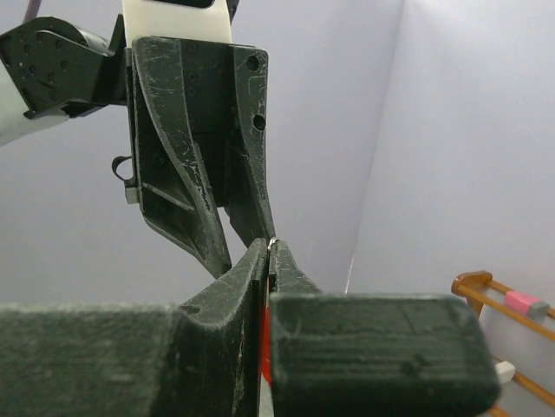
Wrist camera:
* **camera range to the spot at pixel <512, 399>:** 58 cm
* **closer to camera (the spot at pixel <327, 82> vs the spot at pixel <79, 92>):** the spot at pixel <79, 92>
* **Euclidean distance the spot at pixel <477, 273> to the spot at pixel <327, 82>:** 51 cm
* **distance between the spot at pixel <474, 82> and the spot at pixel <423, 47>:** 17 cm
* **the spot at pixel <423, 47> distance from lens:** 78 cm
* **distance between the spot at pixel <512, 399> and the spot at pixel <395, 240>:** 39 cm
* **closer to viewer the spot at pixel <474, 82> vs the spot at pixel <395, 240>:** the spot at pixel <474, 82>
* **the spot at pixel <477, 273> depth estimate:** 63 cm
